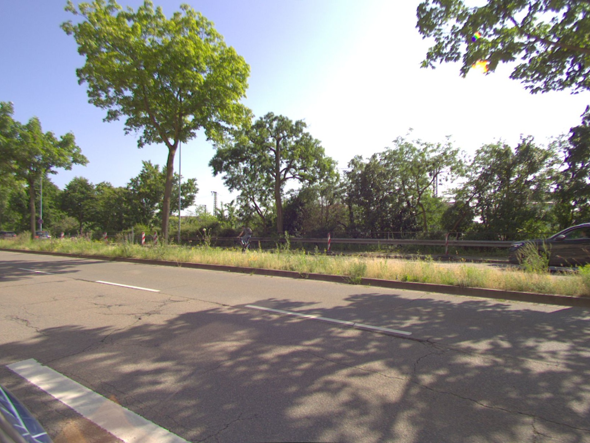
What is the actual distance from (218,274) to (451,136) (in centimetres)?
1618

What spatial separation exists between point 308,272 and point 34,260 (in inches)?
584

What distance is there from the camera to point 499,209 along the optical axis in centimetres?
1996

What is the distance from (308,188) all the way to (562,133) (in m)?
17.8

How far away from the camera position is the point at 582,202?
18810 mm

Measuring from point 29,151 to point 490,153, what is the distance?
2860 cm

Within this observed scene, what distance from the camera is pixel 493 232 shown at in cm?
1958

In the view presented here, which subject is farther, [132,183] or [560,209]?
[132,183]

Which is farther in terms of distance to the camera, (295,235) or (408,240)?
(295,235)

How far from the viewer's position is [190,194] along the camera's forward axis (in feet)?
124

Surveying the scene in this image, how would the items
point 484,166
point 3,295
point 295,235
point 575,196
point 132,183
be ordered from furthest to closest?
point 132,183, point 295,235, point 484,166, point 575,196, point 3,295

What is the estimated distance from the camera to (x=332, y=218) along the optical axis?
30.1m

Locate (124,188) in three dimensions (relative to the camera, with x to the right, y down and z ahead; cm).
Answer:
(-2394, -448, 5219)

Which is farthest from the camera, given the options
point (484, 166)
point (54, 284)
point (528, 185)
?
point (484, 166)

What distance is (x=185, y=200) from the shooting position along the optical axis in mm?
38178

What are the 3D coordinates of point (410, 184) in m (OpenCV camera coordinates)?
(8.98, -2.78, 28.27)

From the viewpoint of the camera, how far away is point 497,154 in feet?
66.5

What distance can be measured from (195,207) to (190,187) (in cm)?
207

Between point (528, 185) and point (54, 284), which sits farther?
point (528, 185)

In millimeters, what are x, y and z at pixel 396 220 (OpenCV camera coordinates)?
(6997, -43, 25265)

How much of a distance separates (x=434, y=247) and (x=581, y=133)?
910cm

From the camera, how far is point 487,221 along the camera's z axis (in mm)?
23444

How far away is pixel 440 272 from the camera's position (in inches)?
323
